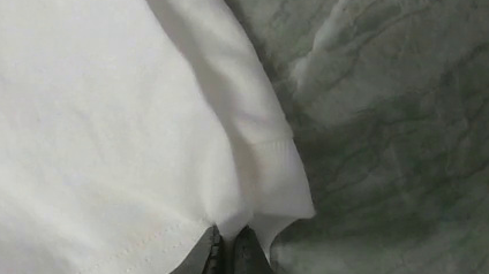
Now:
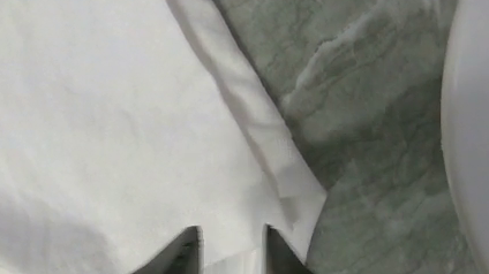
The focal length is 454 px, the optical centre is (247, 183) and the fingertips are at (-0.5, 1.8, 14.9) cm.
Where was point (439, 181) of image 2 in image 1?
out of view
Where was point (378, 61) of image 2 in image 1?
[434, 7]
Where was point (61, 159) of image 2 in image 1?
[5, 165]
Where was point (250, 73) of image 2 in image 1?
[242, 39]
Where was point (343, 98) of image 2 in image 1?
[380, 62]
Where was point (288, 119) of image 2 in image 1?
[302, 94]
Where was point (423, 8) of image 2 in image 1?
out of view
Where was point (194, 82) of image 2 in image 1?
[162, 67]
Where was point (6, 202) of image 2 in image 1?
out of view
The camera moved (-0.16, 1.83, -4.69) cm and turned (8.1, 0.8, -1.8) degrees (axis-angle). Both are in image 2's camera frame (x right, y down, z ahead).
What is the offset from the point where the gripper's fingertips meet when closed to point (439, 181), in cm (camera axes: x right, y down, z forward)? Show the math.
In image 1: out of view, so can't triangulate
Estimated depth ≈ 17.6 cm
Right of the camera = (x − centre x) × depth ÷ focal length = (439 − 247) × 17.6 ÷ 454 = 7.4 cm
Down from the camera = (y − centre y) × depth ÷ focal length = (181 − 183) × 17.6 ÷ 454 = -0.1 cm
From the fingertips = (right, down, depth) − fingertips = (7.4, -0.1, 17.6) − (-0.5, 1.8, 14.9) = (7.9, -1.9, 2.7) cm
Would the fingertips close on that exact spot? no
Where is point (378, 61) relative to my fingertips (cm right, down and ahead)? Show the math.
In image 1: (434, 7)
Lens distortion: small
Without the rotation = (434, 7) rotated by (-8.1, -0.8, 1.8) degrees = (423, 84)
Shift in x = 423 − 378 = 45 px
Pixels from centre = 423 − 247 = 176 px
Depth = (focal length × move right − pixels from centre × move ahead) ÷ shift = (454 × (-0.16) − 176 × (-4.69)) ÷ 45 = (-72.64 − (-825.44)) ÷ 45 = 752.8 ÷ 45 = 16.7 cm
Right of the camera = (x − centre x) × depth ÷ focal length = (378 − 247) × 16.7 ÷ 454 = 4.8 cm
Down from the camera = (y − centre y) × depth ÷ focal length = (61 − 183) × 16.7 ÷ 454 = -4.5 cm
From the fingertips = (right, down, depth) − fingertips = (4.8, -4.5, 16.7) − (-0.5, 1.8, 14.9) = (5.3, -6.3, 1.8) cm
Would the fingertips close on that exact spot? no
